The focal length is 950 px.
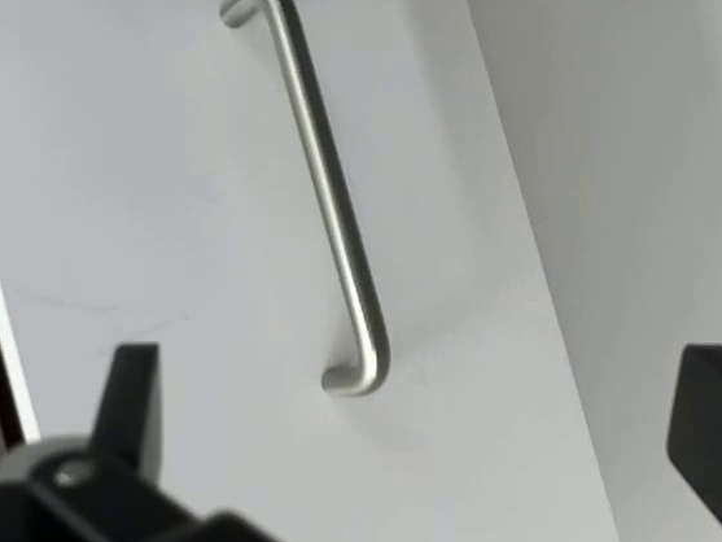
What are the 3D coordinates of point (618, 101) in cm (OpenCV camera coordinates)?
(13.3, -8.9, 52.3)

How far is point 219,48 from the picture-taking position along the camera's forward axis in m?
0.26

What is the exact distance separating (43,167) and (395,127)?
0.303 feet

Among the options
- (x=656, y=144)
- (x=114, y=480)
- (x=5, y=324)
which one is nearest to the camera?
(x=114, y=480)

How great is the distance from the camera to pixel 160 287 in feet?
0.80

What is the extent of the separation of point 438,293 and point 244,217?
56mm

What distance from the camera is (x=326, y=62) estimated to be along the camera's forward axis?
269 mm

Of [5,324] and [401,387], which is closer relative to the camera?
[5,324]

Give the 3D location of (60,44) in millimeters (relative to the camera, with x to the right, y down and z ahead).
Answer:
(-78, -59, 239)

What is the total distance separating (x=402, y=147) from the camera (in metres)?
0.26

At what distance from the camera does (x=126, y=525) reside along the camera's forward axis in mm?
100

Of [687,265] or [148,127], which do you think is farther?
[687,265]

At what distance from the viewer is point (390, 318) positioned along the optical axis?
0.887 feet

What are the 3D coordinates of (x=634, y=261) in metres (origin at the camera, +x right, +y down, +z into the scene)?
(0.143, -0.005, 0.531)

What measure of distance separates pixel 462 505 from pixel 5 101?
0.16 meters

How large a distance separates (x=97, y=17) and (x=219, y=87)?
0.04 metres

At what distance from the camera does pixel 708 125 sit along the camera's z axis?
51.4 centimetres

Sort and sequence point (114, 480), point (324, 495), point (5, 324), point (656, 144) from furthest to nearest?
point (656, 144) → point (324, 495) → point (5, 324) → point (114, 480)

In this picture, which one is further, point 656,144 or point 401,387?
point 656,144

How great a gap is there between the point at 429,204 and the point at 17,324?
10.9 centimetres

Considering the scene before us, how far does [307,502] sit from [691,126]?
0.34 metres

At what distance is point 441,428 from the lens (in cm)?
26.6

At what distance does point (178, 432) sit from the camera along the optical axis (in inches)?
9.48
